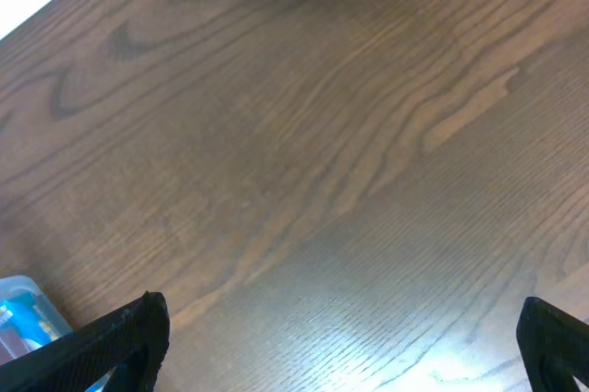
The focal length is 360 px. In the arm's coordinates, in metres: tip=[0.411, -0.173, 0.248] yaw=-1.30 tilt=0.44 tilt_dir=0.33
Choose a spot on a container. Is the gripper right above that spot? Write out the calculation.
Container: at (19, 316)
Spot straight below the gripper: (351, 232)
Offset right in the picture: about -0.316 m
Offset up in the picture: about -0.081 m
Picture right, in the arm's axes = (cos(yaw), sin(yaw)) = (cos(-1.30), sin(-1.30)) = (0.267, -0.964)
Picture up, in the arm's axes = (-sin(yaw), cos(yaw)) = (0.964, 0.267)
Move = offset right * picture right + offset up * picture up = -0.316 * (0.267, -0.964) + (-0.081) * (0.964, 0.267) = (-0.162, 0.283) m
Goal = tip + move = (0.411, -0.173) + (-0.162, 0.283) = (0.249, 0.110) m
Length of the move = sqrt((-0.162)^2 + 0.283^2) = 0.326 m
Lined up (within 0.02 m)? 0.326 >= 0.02, so no
